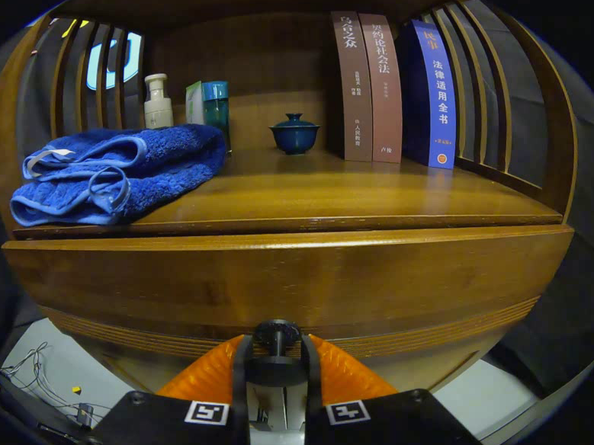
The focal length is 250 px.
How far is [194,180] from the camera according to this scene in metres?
0.192

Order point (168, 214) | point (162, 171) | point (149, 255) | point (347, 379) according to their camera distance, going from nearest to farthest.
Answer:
point (347, 379)
point (149, 255)
point (168, 214)
point (162, 171)

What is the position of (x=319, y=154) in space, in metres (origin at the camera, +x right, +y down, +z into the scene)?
(0.034, -0.113, 0.349)

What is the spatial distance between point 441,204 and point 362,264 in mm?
80

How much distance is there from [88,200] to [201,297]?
0.350 feet

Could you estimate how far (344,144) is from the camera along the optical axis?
296 mm

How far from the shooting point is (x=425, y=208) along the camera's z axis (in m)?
0.138

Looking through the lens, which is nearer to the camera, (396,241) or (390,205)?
(396,241)

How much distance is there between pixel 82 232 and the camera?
12.3cm

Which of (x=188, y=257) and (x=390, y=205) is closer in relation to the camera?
(x=188, y=257)

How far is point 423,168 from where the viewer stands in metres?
0.274

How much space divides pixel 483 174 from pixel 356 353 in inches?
11.59

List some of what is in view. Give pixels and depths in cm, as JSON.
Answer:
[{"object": "countertop", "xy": [334, 195], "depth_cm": 16.2}, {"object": "small dark lidded cup", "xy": [295, 133], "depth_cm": 32.1}, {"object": "cream pump bottle", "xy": [158, 101], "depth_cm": 29.1}, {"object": "folded blue towel", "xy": [117, 171], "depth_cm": 12.0}, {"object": "small dark round knob", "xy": [277, 334], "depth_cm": 12.3}]

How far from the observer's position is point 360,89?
25.8 centimetres

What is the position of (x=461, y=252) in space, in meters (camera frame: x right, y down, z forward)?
(0.092, 0.017, 0.117)

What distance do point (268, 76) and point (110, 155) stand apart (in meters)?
0.360

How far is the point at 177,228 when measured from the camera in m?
0.126

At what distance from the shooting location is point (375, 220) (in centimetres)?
12.5
